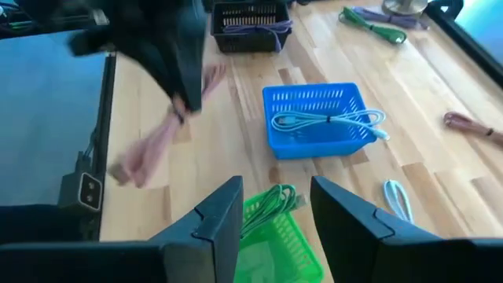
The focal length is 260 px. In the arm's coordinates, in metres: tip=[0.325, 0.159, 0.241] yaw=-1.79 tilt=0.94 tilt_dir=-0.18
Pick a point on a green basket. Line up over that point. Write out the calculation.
Green basket: pixel (277, 258)
Spot straight below the gripper: (274, 267)
Gap right in the image ≈ 0.004 m
Gap up in the image ≈ 0.011 m
Image right, in the arm's axes = (cos(yaw), sin(yaw)) = (cos(-1.79), sin(-1.79)) = (-0.217, -0.976)
Image up, in the arm's axes = (-sin(yaw), cos(yaw)) = (0.976, -0.217)
Move = gap right × image right + gap up × image up = 0.004 × (-0.217, -0.976) + 0.011 × (0.976, -0.217) = (0.010, -0.006) m
Goal = tip + move = (0.325, 0.159) + (0.010, -0.006) = (0.335, 0.153) m
Distance to move = √(0.010² + (-0.006)²) = 0.012 m
Already lined up (within 0.02 m)? 0.012 < 0.02, so yes
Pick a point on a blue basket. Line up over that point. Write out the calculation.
Blue basket: pixel (334, 101)
Spot straight below the gripper: (274, 267)
Gap right in the image ≈ 0.113 m
Gap up in the image ≈ 0.258 m
Image right, in the arm's axes = (cos(yaw), sin(yaw)) = (cos(-1.79), sin(-1.79)) = (-0.217, -0.976)
Image up, in the arm's axes = (-sin(yaw), cos(yaw)) = (0.976, -0.217)
Move = gap right × image right + gap up × image up = 0.113 × (-0.217, -0.976) + 0.258 × (0.976, -0.217) = (0.227, -0.166) m
Goal = tip + move = (0.325, 0.159) + (0.227, -0.166) = (0.552, -0.007) m
Distance to move = √(0.227² + (-0.166)²) = 0.281 m
Already lined up (within 0.02 m)? 0.281 ≥ 0.02, so no
